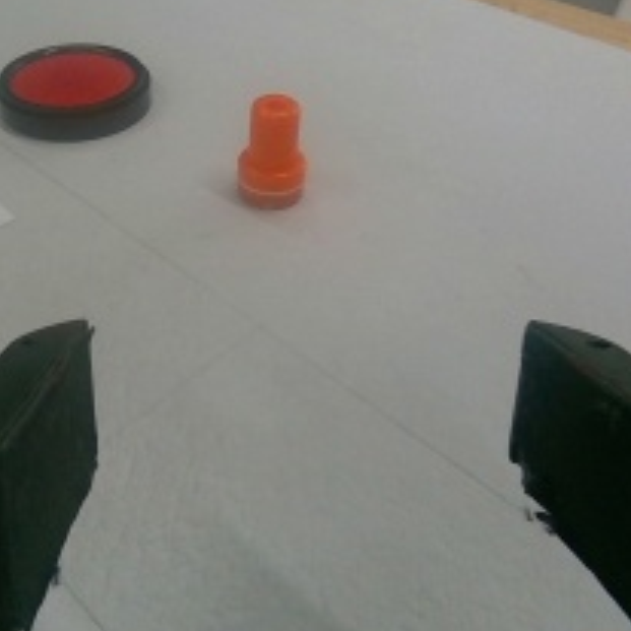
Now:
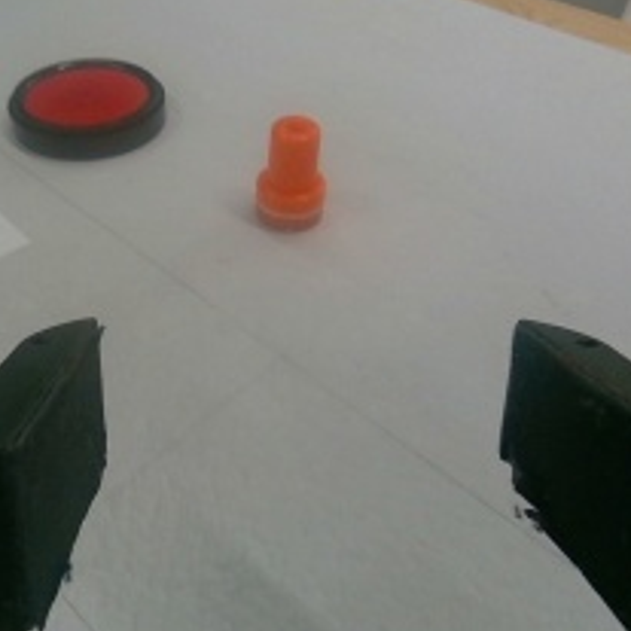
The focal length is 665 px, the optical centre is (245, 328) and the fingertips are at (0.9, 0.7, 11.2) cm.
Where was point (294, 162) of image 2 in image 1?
[274, 139]
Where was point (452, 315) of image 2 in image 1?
[431, 290]
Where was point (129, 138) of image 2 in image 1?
[114, 120]
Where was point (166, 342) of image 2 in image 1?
[145, 313]
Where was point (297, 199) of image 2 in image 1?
[277, 177]
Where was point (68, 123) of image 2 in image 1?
[54, 105]
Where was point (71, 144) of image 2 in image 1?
[56, 125]
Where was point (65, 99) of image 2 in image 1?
[51, 81]
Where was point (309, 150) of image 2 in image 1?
[289, 128]
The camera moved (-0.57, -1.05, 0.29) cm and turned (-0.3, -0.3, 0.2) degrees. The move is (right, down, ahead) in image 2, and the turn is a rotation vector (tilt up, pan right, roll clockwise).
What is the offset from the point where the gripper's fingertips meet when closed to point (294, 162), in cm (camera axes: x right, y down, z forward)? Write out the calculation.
Match in image 1: (274, 139)
Lens distortion: small
With the camera's turn undone = (274, 139) rotated by (0.3, 0.3, -0.2) degrees = (277, 135)
Parallax in y = 135 - 162 = -27 px
Pixels from centre = 135 - 328 = -193 px
Depth = (focal length × move down - pixels from centre × move ahead) / parallax = (665 × (-1.05) - (-193) × 0.29) / (-27) = (-698.25 - (-55.97)) / (-27) = -642.28 / (-27) = 23.8 cm
Right of the camera = (x - centre x) × depth / focal length = (294 - 245) × 23.8 / 665 = 1.8 cm
Down from the camera = (y - centre y) × depth / focal length = (162 - 328) × 23.8 / 665 = -5.9 cm
From the fingertips = (right, down, depth) - fingertips = (1.8, -5.9, 23.8) - (0.9, 0.7, 11.2) = (0.9, -6.6, 12.6) cm
Is that point where the fingertips would close? no
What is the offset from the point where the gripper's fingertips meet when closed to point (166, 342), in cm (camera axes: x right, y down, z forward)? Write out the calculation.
Match in image 1: (145, 313)
Lens distortion: small
With the camera's turn undone = (145, 313) rotated by (0.3, 0.3, -0.2) degrees = (148, 310)
Parallax in y = 310 - 342 = -32 px
Pixels from centre = 310 - 328 = -18 px
Depth = (focal length × move down - pixels from centre × move ahead) / parallax = (665 × (-1.05) - (-18) × 0.29) / (-32) = (-698.25 - (-5.22)) / (-32) = -693.03 / (-32) = 21.7 cm
Right of the camera = (x - centre x) × depth / focal length = (166 - 245) × 21.7 / 665 = -2.6 cm
Down from the camera = (y - centre y) × depth / focal length = (342 - 328) × 21.7 / 665 = 0.5 cm
From the fingertips = (right, down, depth) - fingertips = (-2.6, 0.5, 21.7) - (0.9, 0.7, 11.2) = (-3.5, -0.2, 10.5) cm
Is that point where the fingertips would close? no
